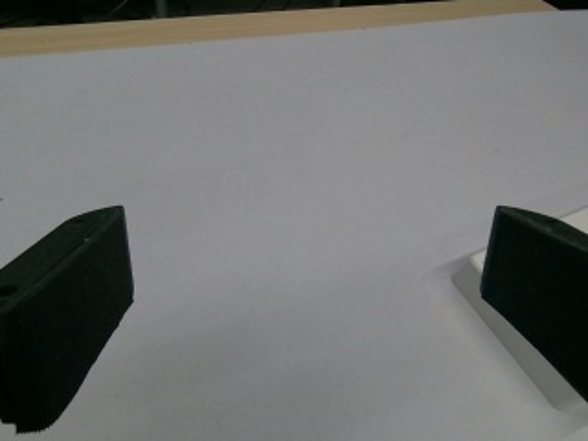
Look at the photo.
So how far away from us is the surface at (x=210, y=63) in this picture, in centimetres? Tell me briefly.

37.4 cm or so.

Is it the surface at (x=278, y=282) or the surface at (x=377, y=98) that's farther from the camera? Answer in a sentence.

The more distant is the surface at (x=377, y=98).

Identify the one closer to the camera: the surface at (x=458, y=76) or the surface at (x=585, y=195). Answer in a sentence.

The surface at (x=585, y=195) is closest.

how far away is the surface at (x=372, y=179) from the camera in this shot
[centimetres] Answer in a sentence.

The depth is 30.1 cm.

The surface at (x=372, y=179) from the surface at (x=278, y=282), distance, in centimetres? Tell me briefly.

Roughly 11.6 cm in a straight line.

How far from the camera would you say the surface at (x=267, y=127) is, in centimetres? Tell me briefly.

Maybe 32.3 cm.

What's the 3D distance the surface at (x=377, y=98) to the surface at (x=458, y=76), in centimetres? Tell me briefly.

About 11.2 cm, straight-line.

